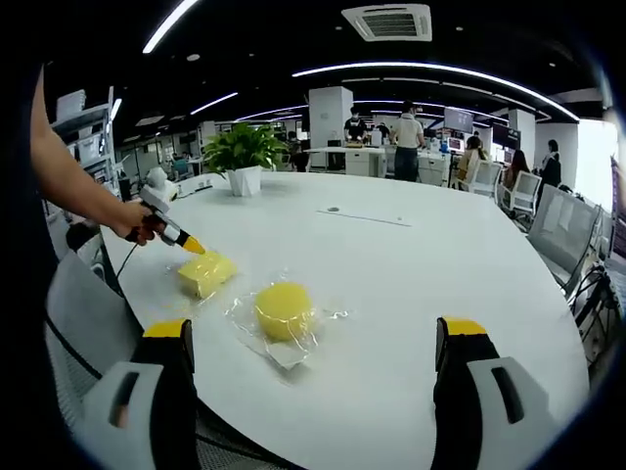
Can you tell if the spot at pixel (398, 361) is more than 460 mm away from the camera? No.
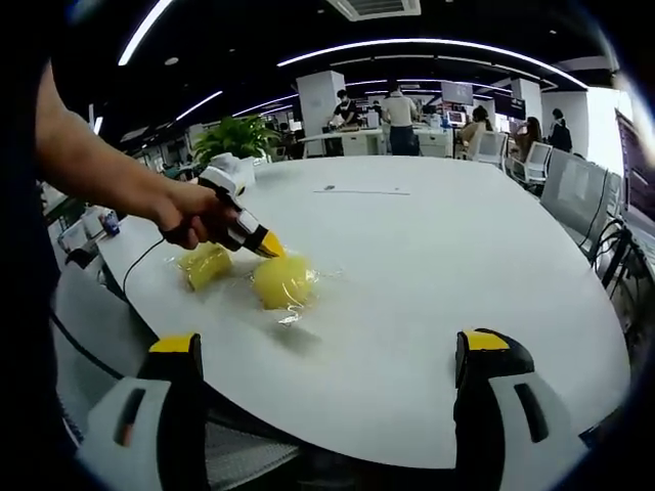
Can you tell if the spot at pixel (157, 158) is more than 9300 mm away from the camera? No.
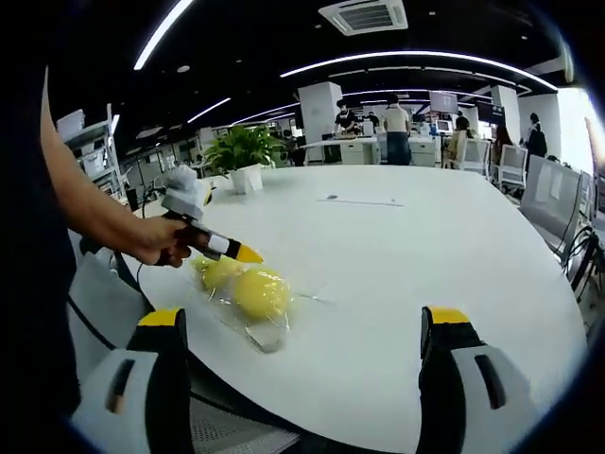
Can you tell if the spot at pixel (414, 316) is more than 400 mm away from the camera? No.
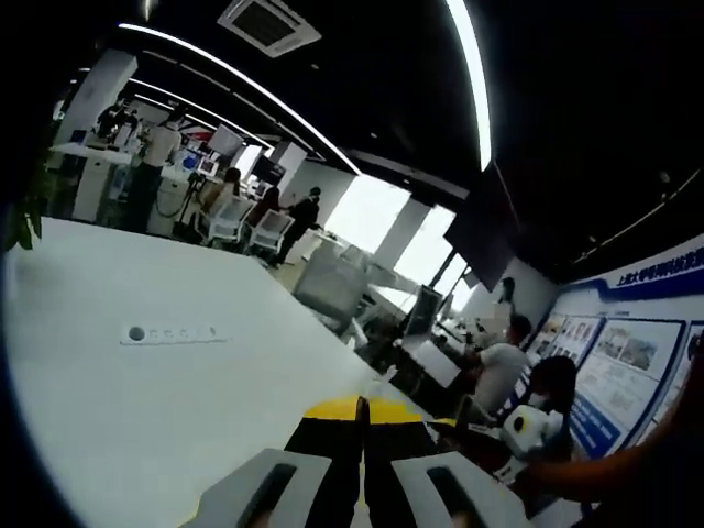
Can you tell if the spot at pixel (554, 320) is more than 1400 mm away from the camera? Yes.
